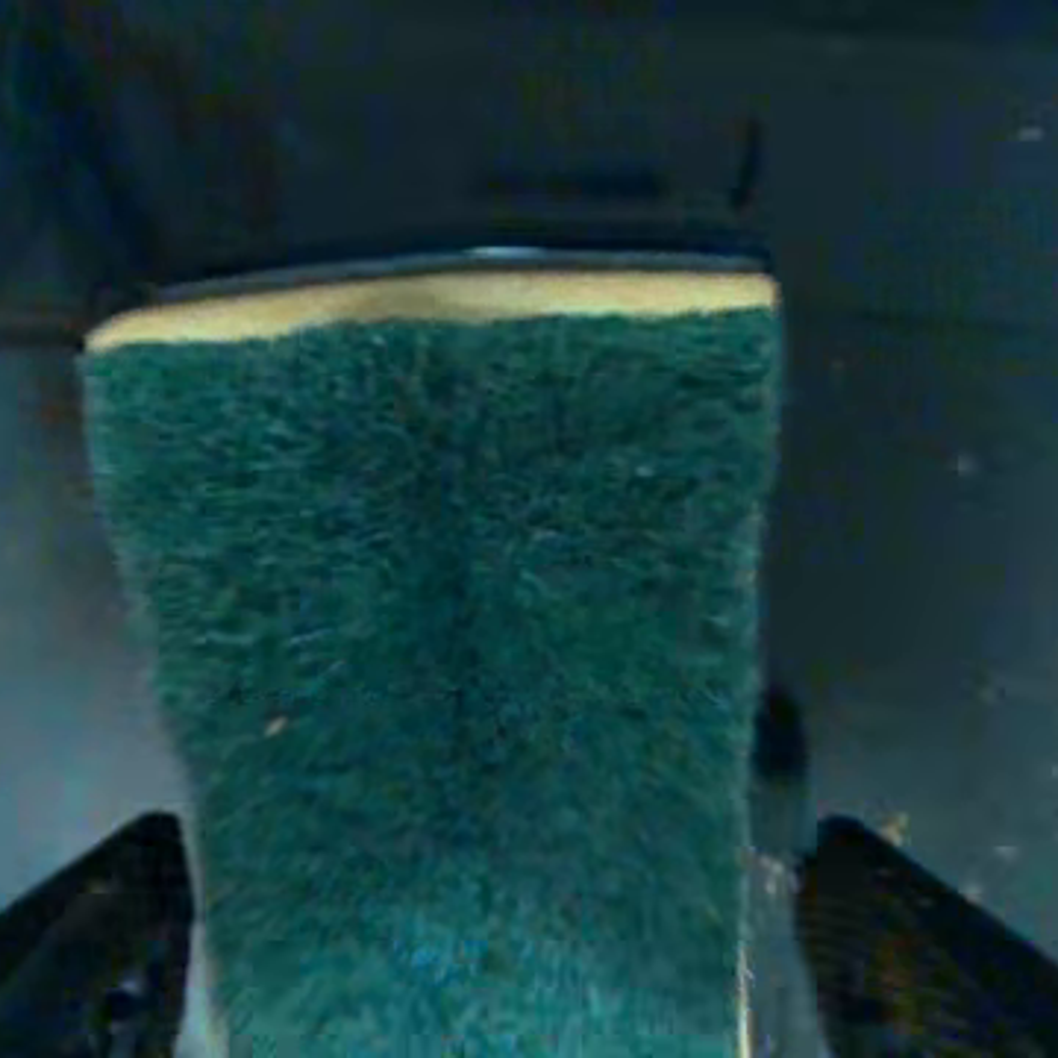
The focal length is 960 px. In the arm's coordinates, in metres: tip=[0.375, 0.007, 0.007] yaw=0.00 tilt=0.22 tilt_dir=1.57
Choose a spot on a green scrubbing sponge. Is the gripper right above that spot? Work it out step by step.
Green scrubbing sponge: at (442, 677)
Going straight down, the gripper lands at: (487, 868)
Gap right in the image ≈ -0.004 m
Gap up in the image ≈ 0.024 m
Image right, in the arm's axes = (cos(yaw), sin(yaw)) = (cos(0.00), sin(0.00)) = (1.000, 0.000)
Image up, in the arm's axes = (-sin(yaw), cos(yaw)) = (0.000, 1.000)
Move = gap right × image right + gap up × image up = -0.004 × (1.000, 0.000) + 0.024 × (0.000, 1.000) = (-0.004, 0.024) m
Goal = tip + move = (0.375, 0.007) + (-0.004, 0.024) = (0.371, 0.031) m
Distance to move = √((-0.004)² + 0.024²) = 0.024 m
Lined up (within 0.02 m)? 0.024 ≥ 0.02, so no
